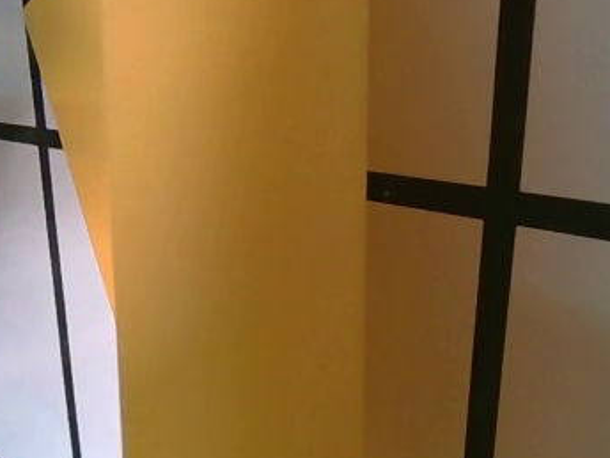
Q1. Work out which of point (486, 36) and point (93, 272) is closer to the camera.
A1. point (486, 36)

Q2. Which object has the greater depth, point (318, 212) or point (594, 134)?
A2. point (594, 134)

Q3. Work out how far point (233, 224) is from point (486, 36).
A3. about 0.04 m

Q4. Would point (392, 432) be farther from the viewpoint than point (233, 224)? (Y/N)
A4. Y

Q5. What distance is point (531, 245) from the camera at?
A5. about 0.08 m

